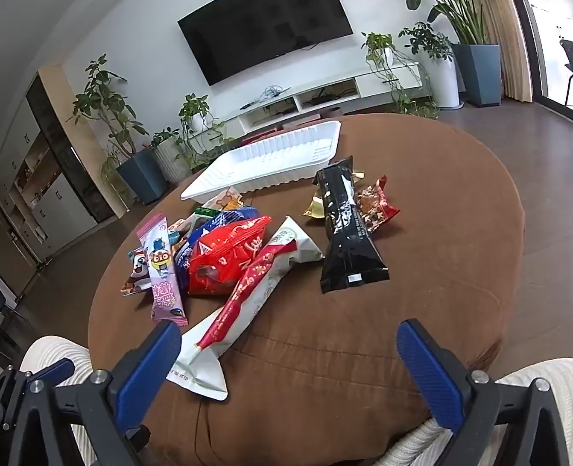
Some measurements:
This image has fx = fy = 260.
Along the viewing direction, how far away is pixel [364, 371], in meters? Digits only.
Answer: 0.13
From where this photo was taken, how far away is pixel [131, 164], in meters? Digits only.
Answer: 2.12
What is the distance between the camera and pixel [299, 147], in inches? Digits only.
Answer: 20
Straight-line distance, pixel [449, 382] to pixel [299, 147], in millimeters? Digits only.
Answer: 492
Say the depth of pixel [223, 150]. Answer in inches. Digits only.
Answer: 82
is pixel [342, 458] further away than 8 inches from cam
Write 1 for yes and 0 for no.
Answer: 0
